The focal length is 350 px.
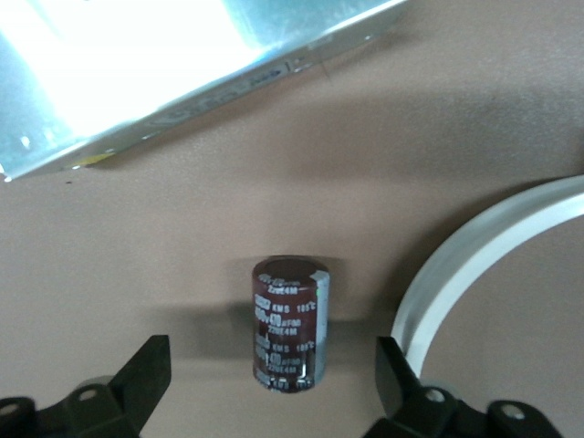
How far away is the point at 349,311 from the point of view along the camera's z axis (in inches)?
6.18

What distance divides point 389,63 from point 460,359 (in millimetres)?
131

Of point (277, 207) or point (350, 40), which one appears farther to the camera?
point (277, 207)

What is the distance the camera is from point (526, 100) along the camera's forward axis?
130 millimetres

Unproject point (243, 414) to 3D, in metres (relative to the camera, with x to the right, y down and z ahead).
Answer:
(-0.026, 0.095, 0.175)

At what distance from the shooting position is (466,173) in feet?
0.454

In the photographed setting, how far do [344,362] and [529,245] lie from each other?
0.094 m

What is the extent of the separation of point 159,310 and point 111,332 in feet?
0.090

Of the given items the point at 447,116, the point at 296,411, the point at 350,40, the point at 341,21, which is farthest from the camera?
the point at 296,411

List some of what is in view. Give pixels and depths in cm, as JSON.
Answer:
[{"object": "dark brown capacitor", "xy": [289, 324], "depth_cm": 12.9}]

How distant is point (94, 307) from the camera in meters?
0.163

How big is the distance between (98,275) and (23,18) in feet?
0.335

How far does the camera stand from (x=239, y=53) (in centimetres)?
9.5

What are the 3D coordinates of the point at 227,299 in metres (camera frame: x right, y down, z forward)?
(-0.030, 0.034, 0.158)

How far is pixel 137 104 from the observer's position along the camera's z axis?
3.93 inches

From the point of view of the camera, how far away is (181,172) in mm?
144

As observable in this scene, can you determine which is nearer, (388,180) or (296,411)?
(388,180)

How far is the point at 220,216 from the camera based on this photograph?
0.486ft
